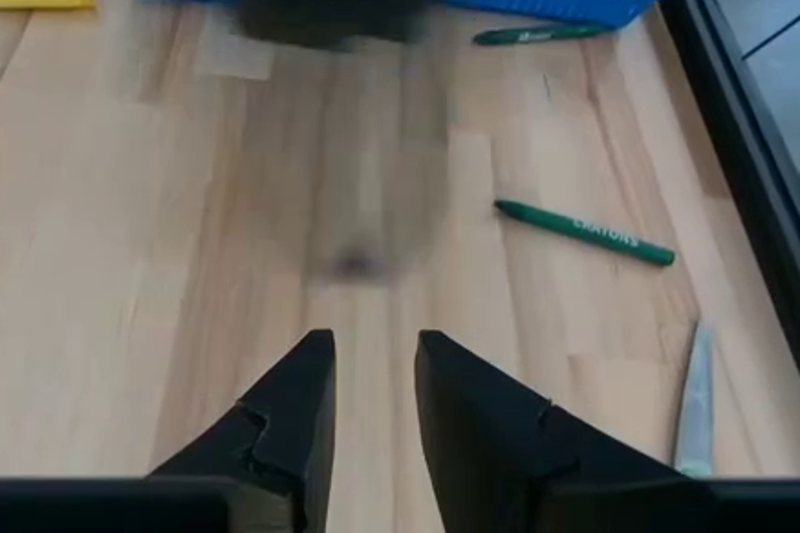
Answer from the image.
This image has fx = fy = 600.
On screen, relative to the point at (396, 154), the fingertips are lower.
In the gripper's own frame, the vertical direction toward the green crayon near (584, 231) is down.
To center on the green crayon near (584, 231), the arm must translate right.
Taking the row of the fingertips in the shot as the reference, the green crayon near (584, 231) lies above it.
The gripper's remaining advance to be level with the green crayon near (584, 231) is 18 centimetres.
